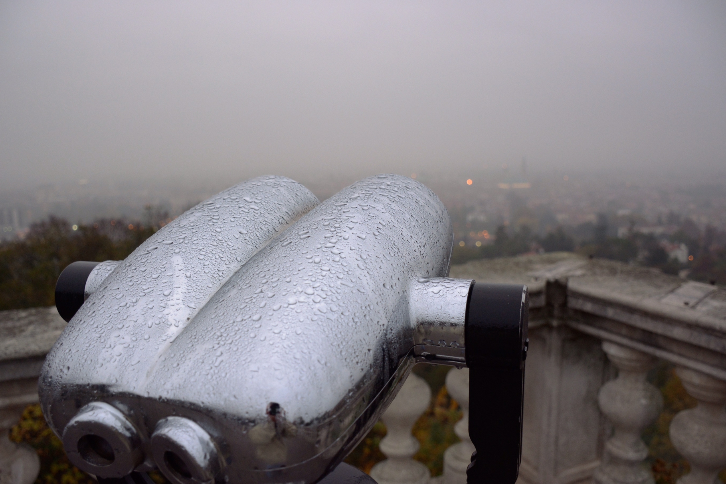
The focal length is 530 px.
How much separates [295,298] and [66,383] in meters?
0.30

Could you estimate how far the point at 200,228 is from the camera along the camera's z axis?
0.85 meters

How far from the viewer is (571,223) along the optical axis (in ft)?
16.7

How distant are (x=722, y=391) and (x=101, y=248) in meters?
7.17

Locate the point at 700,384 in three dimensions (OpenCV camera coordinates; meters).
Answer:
(1.04, 0.44, 1.62)

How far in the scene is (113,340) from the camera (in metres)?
0.65

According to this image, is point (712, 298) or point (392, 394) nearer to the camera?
point (392, 394)

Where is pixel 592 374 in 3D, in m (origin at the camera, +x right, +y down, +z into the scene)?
(0.92, 0.53, 2.12)

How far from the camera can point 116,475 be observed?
0.62 metres

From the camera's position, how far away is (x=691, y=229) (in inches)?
206

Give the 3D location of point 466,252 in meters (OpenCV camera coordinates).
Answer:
(0.58, 0.06, 2.94)

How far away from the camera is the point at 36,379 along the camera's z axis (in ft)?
4.82

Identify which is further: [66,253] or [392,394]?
[66,253]

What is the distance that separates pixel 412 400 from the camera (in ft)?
6.64

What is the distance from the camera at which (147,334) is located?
2.15 ft

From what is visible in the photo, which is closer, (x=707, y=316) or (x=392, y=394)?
(x=392, y=394)

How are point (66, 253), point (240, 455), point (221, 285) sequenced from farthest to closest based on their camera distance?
point (66, 253)
point (221, 285)
point (240, 455)

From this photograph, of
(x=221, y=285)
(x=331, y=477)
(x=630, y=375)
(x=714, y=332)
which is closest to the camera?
(x=221, y=285)

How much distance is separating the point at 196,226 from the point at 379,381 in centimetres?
40

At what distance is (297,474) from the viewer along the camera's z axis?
1.96 ft

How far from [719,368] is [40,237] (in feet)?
27.1

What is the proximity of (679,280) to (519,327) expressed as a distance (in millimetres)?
1571

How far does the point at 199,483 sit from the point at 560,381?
1.81 metres
